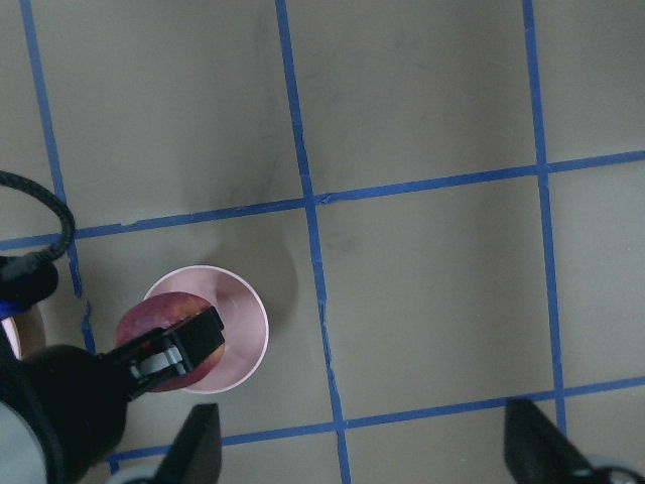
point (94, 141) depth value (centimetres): 45.7
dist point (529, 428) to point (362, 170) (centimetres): 36.0
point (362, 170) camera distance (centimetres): 46.6
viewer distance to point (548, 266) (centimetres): 48.1
